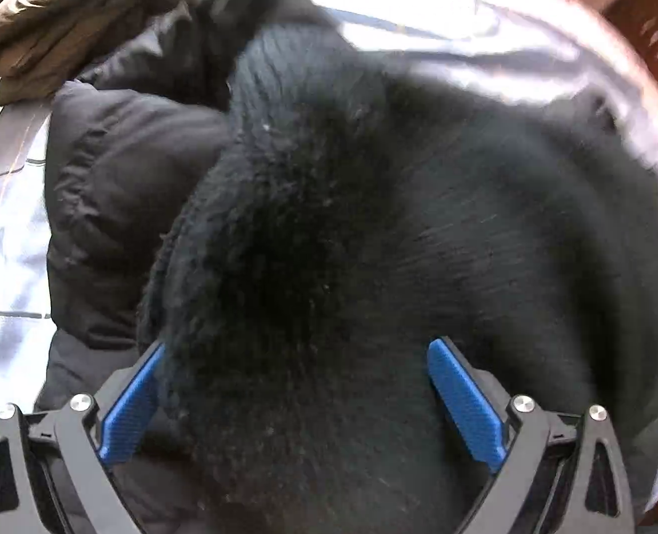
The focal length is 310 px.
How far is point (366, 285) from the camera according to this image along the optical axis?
0.117 metres

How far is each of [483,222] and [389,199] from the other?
0.148ft

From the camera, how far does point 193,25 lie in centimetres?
17.4

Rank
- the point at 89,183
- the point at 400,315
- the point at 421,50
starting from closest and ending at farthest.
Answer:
1. the point at 400,315
2. the point at 89,183
3. the point at 421,50

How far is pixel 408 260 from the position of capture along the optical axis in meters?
0.122

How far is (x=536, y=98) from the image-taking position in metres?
0.329

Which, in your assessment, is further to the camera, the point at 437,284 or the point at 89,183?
the point at 89,183

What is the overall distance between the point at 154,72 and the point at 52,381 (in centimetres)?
25.1

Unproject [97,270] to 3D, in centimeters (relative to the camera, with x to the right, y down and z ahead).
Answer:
(-14.9, 0.4, 15.8)

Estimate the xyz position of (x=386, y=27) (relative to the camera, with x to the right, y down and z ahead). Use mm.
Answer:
(86, -320, 316)

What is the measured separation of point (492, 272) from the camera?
0.396 feet

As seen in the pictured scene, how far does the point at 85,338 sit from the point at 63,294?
37 mm

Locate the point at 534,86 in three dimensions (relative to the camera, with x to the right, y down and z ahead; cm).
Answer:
(33.2, -27.5, 33.9)

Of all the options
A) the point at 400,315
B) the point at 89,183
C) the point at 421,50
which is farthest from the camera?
the point at 421,50

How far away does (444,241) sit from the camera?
0.123m

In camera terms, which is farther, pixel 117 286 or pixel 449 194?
pixel 117 286

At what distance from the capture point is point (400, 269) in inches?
4.75

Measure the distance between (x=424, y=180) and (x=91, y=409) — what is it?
149mm

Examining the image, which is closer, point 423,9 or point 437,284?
point 437,284

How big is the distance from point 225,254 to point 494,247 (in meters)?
0.112

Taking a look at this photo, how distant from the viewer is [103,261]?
0.158 meters

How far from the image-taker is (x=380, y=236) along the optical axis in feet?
0.398

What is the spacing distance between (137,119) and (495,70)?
1.490 feet
